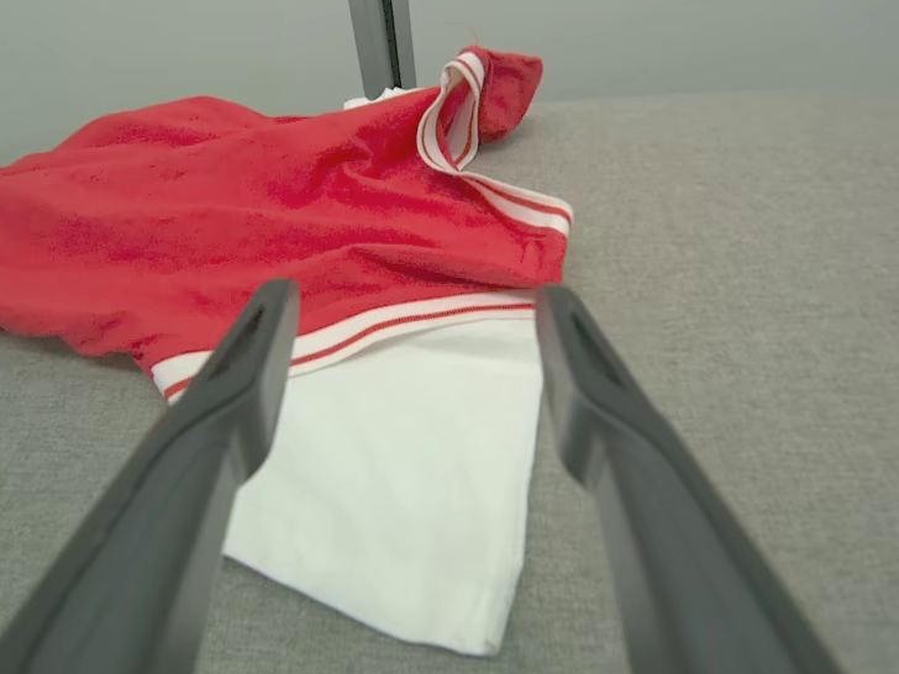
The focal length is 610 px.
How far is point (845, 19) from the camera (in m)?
0.599
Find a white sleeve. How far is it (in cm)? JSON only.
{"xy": [400, 469], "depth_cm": 19.6}
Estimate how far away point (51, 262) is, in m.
0.279
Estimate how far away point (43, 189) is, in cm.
29.6
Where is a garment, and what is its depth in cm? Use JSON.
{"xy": [215, 210], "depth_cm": 28.9}
